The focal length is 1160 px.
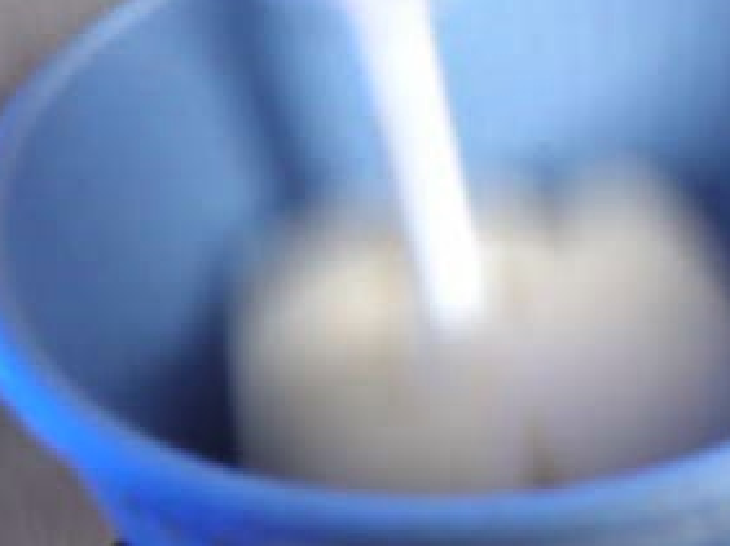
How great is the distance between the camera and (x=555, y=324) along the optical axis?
0.396 feet

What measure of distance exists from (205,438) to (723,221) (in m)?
0.06

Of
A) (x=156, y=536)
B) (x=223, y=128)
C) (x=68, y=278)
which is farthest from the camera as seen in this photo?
(x=223, y=128)

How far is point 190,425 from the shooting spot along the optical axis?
0.392 feet

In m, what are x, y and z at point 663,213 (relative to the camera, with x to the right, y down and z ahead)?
(0.034, -0.007, 0.129)

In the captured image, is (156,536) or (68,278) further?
(68,278)

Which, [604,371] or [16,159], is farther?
[604,371]

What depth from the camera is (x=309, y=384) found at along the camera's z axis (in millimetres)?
121

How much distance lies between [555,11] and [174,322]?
0.166 ft

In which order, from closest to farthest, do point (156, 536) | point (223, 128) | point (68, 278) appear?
point (156, 536) < point (68, 278) < point (223, 128)

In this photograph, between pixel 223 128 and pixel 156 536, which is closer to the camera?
pixel 156 536

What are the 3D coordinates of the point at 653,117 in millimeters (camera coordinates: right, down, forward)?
(31, -17, 125)

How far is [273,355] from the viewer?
0.406ft

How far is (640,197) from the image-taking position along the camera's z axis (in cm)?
13.0

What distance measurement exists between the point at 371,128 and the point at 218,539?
6.9cm

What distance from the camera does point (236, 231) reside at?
0.408 ft

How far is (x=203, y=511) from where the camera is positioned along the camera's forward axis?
0.07 metres

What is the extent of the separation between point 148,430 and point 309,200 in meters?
0.03

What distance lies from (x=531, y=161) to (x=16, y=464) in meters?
0.13

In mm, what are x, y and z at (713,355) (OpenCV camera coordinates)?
(37, 9, 120)

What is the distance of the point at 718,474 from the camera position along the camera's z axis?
0.202 ft

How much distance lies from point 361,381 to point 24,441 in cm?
11.6

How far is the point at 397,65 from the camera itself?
0.368ft
